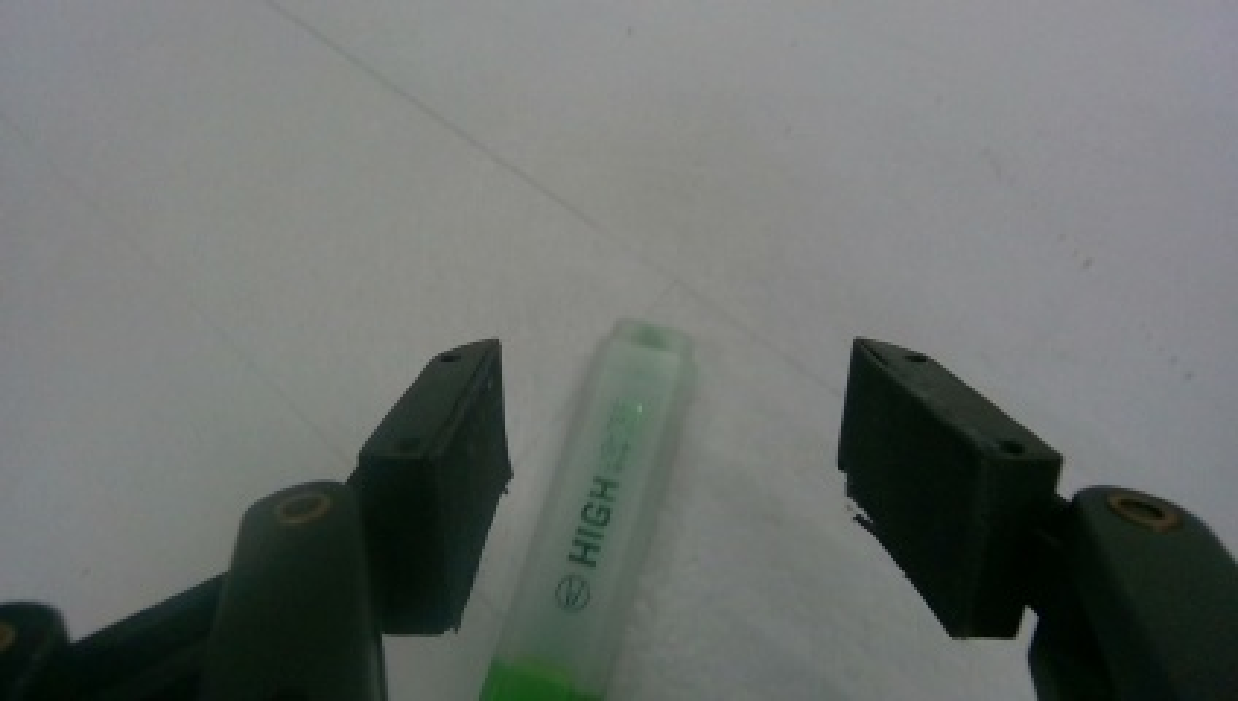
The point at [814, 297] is 0 in above the table.
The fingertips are 2 in off the table.
